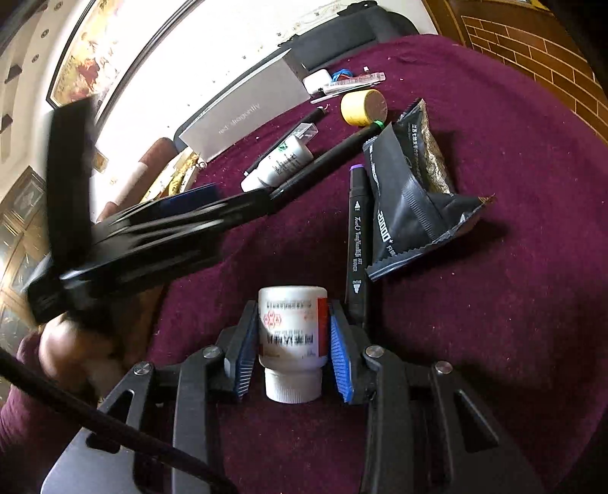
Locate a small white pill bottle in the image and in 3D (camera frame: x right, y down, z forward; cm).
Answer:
(292,330), at (0.0, 3.4, 9.6)

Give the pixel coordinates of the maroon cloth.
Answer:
(494, 323)

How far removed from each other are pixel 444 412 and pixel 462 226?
7.8 cm

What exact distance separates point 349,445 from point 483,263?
0.114 meters

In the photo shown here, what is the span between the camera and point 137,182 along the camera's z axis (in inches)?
52.20

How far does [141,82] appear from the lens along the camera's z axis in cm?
119.3

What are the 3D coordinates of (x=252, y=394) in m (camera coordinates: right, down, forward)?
(-0.026, 0.093, 0.131)

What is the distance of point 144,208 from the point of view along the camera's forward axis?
0.501 feet

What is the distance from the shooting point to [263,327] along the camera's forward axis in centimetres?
10.3

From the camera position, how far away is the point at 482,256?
93 millimetres

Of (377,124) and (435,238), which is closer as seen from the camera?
(435,238)

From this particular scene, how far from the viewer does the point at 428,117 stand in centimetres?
16.7

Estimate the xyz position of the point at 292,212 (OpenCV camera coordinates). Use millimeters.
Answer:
(0, -34, 207)

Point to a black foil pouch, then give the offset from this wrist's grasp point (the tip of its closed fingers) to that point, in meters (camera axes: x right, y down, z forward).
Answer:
[403,197], offset (0.051, -0.061, -0.029)

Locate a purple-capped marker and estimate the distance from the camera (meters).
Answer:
(355, 231), 0.135 meters

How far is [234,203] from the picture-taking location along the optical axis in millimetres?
129

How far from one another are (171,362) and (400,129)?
0.284m

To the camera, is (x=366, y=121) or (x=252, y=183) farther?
(x=252, y=183)

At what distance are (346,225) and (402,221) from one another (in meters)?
0.062

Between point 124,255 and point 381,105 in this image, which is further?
point 381,105

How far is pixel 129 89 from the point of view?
3.995 feet
